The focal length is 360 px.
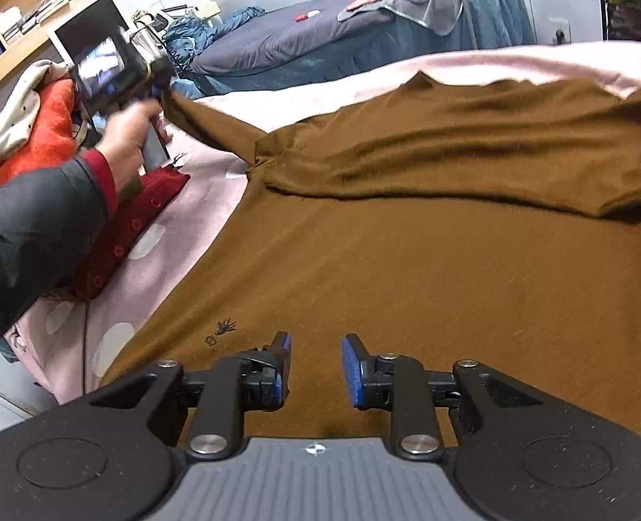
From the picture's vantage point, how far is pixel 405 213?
283 millimetres

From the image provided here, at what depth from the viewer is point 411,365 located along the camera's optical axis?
91 millimetres

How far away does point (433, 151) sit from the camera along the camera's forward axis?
1.001 feet

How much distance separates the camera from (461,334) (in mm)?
191

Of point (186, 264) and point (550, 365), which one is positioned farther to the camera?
point (186, 264)

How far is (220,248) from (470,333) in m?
0.257

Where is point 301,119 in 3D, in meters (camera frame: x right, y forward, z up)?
(-0.029, 0.529, 0.219)

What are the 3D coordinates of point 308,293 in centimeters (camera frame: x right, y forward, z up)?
(-0.9, 26.9, -2.5)

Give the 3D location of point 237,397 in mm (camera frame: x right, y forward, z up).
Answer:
(-18, 74, -30)

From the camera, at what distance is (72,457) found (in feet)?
0.144

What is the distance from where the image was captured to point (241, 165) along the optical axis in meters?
0.512

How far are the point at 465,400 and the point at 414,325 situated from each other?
0.449 ft

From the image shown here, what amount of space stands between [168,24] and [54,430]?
2.445 meters

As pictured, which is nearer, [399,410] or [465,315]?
[399,410]

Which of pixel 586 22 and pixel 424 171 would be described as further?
pixel 586 22

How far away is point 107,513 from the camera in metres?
0.035

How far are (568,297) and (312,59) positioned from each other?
115.5 centimetres

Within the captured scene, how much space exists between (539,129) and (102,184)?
0.410m

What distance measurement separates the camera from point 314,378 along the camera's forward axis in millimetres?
215

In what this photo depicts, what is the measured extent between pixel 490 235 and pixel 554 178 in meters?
0.072

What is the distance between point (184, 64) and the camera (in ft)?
5.317

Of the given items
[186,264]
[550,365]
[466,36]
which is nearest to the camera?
[550,365]

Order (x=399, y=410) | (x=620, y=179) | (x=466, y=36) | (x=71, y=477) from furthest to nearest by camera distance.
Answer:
1. (x=466, y=36)
2. (x=620, y=179)
3. (x=399, y=410)
4. (x=71, y=477)
